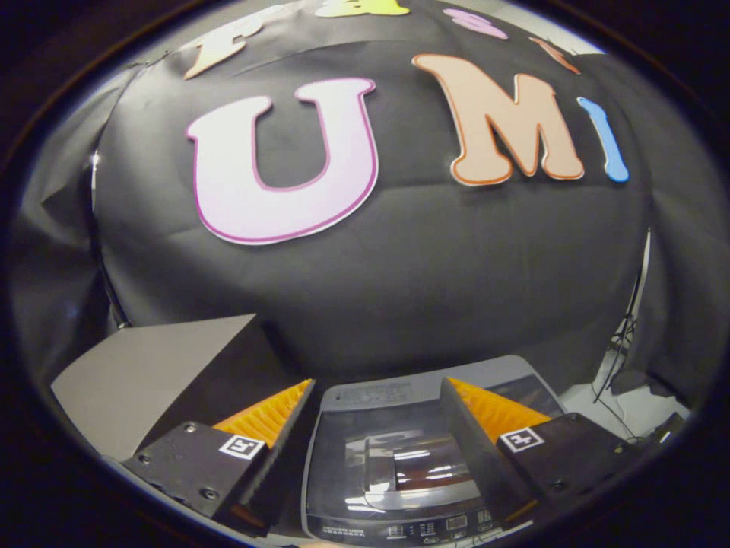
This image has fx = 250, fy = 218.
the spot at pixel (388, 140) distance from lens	266 millimetres.
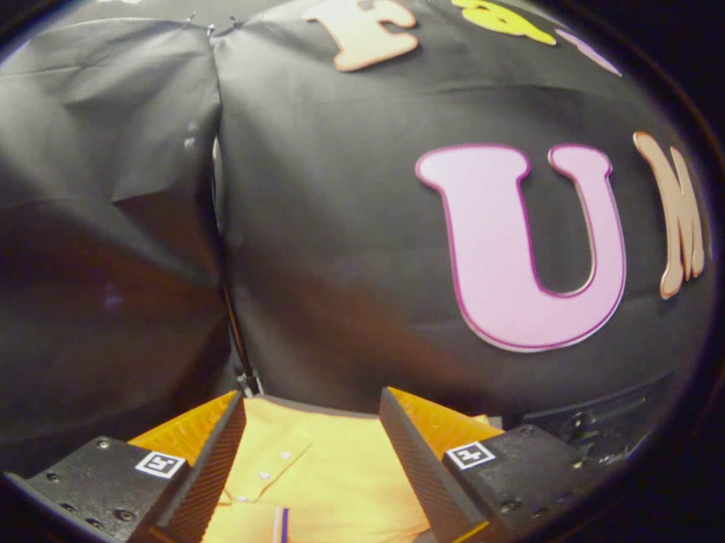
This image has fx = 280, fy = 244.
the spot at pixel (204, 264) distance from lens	329 millimetres.
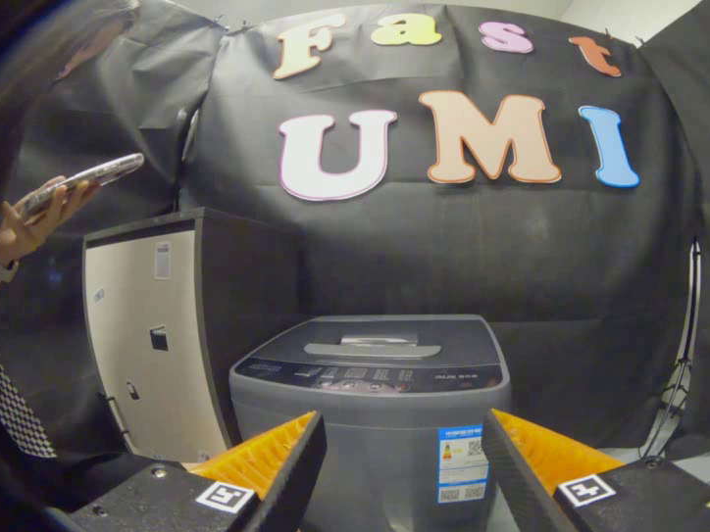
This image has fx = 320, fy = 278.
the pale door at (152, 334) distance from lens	404 millimetres.
